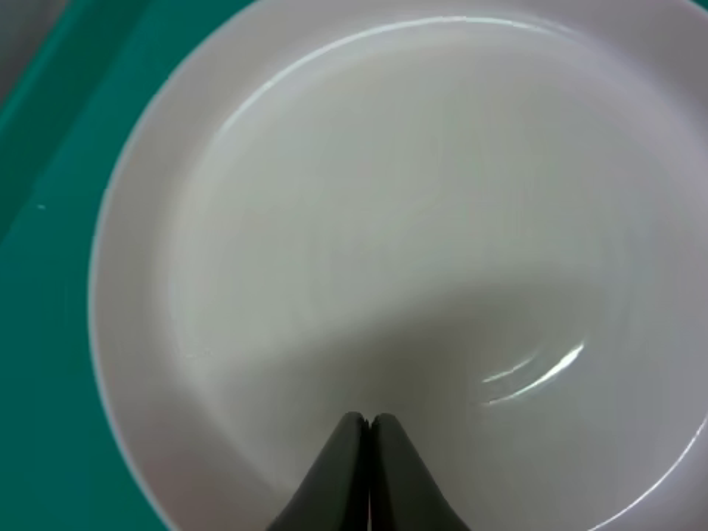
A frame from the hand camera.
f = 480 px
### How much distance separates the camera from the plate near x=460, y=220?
14.0 centimeters.

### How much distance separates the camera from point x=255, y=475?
12.3 centimeters.

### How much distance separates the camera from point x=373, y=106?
15.3 centimeters.

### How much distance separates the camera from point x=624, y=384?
11.7 centimeters.

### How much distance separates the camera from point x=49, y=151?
17.0 centimeters.

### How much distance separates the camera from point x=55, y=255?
16.0 centimeters.

